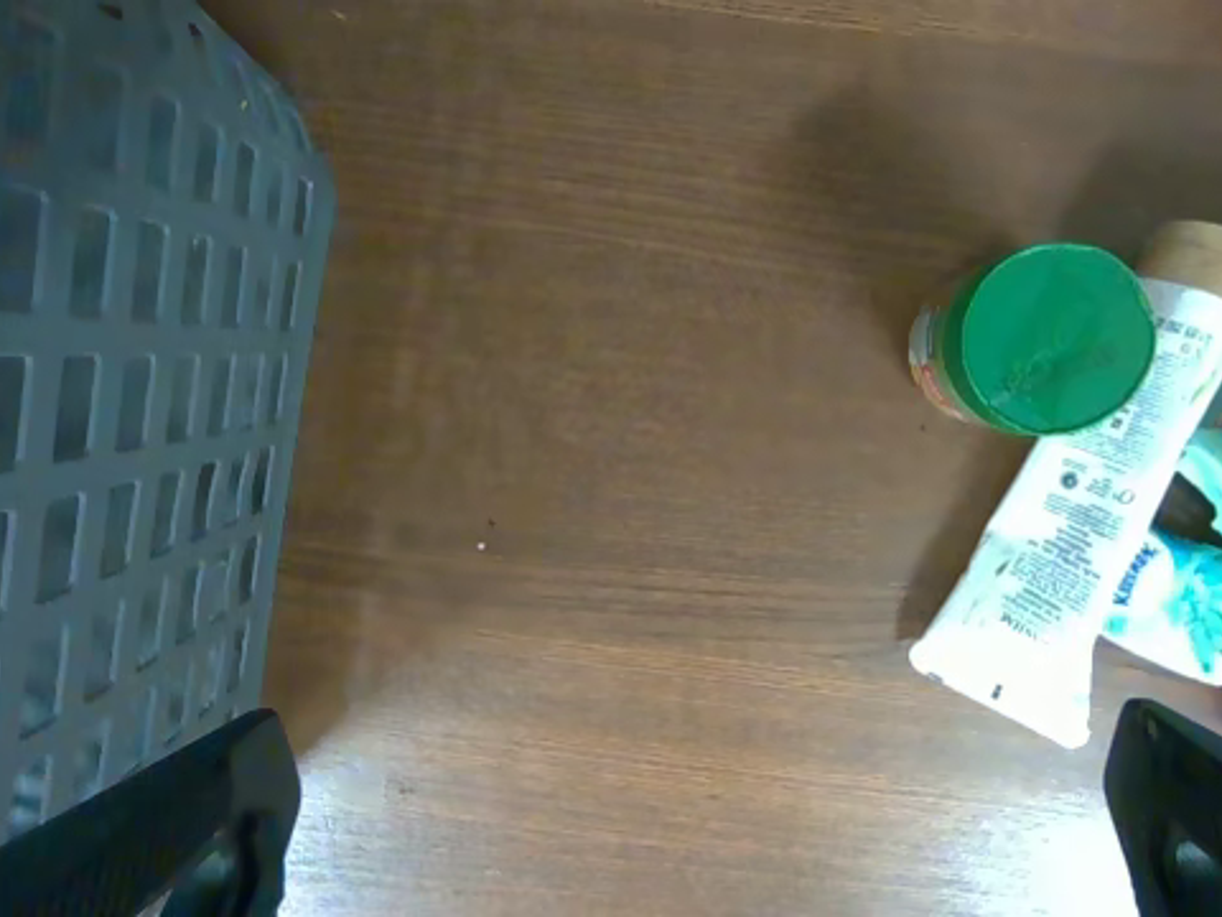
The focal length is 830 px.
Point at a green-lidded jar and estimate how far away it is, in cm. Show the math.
Position in the image: (1050, 337)
Edges: (988, 269), (1089, 424)
Span in pixels = sqrt((1089 - 988)^2 + (424 - 269)^2) = 185 px
Actual span: about 6.3 cm
Depth = focal length * actual span / span in pixels = 830 * 6.3 / 185 = 28.3 cm
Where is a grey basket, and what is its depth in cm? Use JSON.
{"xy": [67, 383], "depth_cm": 19.9}
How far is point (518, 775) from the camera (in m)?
0.385
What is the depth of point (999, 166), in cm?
35.3
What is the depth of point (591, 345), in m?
0.364
